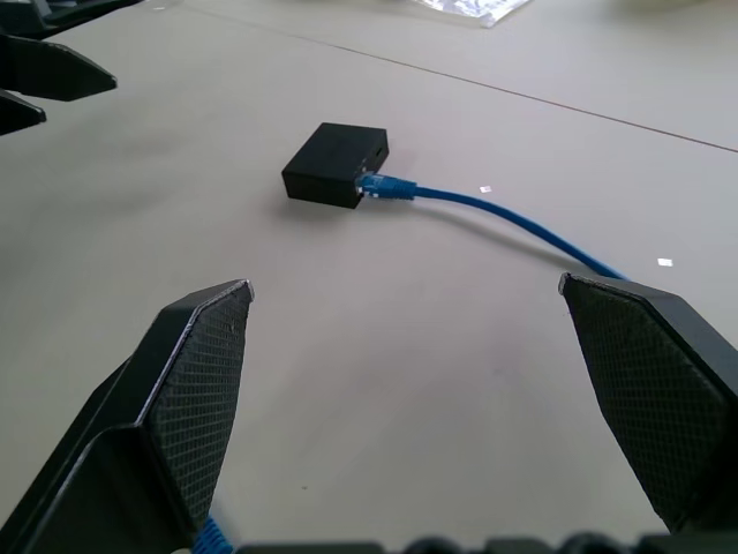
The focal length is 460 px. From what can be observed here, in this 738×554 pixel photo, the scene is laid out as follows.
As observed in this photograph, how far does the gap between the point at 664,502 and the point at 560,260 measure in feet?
0.46

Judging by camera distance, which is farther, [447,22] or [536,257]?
[447,22]

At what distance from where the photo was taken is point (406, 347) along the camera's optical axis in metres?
0.18

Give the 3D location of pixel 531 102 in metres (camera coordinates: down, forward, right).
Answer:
(-0.115, 0.298, 0.111)

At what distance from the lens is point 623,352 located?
0.08 metres

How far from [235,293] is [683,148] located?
0.25 meters

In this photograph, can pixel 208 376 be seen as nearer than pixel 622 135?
Yes

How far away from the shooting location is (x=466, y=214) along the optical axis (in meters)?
0.23

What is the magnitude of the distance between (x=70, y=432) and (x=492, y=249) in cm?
18.0

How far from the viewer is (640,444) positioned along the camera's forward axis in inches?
2.87

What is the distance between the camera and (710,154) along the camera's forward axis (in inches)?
9.08

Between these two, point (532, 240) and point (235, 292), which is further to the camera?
point (532, 240)

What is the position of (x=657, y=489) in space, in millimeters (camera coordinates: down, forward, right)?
(33, 69, 45)

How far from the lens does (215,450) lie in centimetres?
7.5

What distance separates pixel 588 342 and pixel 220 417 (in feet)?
0.24

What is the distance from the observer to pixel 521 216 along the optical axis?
8.34 inches

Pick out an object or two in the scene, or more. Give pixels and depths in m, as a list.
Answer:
- plug [385,186]: 0.237 m

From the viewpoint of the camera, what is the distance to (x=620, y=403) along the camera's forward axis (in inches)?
3.11
